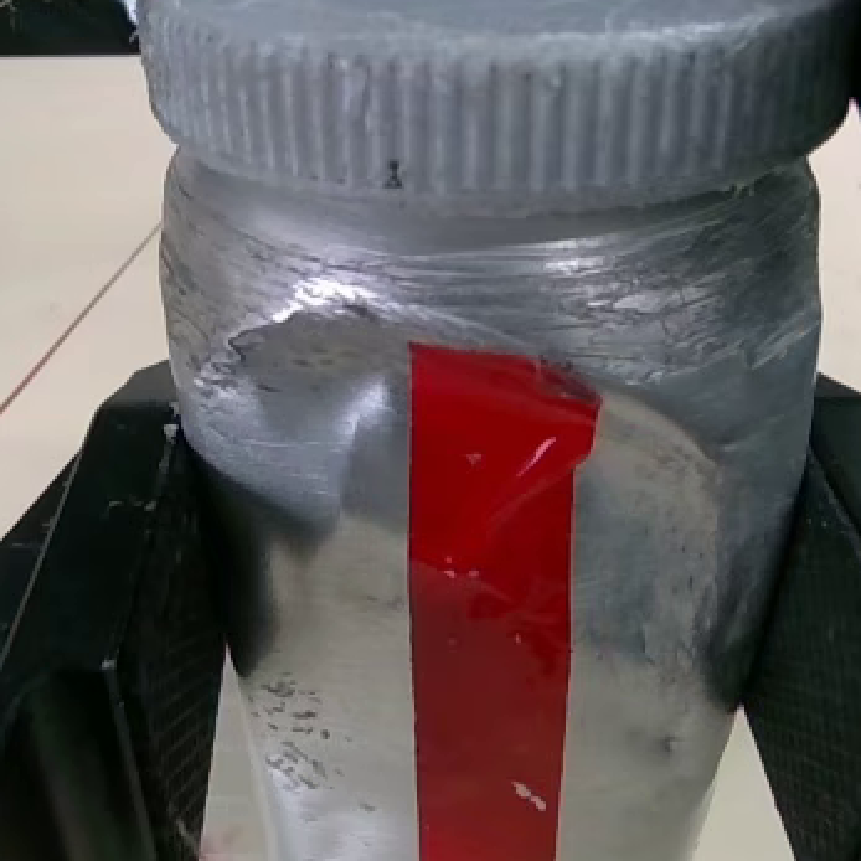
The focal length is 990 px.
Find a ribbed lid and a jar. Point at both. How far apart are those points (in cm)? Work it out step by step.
Ribbed lid: at (480, 48), depth ≈ 5.2 cm
Jar: at (492, 214), depth ≈ 5.5 cm
Gap across the image ≈ 0.9 cm
Depth gap = 5.5 - 5.2 = 0.3 cm
Total distance = sqrt(gap across the image^2 + depth gap^2) = sqrt(0.9^2 + 0.3^2) = 0.9 cm
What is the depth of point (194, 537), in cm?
7.6
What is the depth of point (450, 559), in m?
0.064
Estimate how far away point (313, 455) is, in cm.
6.5
